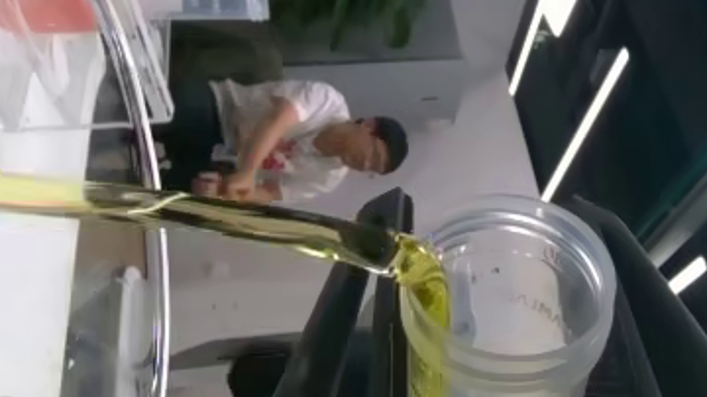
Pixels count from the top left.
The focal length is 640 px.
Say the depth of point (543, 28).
491 cm.
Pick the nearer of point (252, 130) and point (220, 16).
Point (220, 16).
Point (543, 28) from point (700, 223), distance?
190 cm.
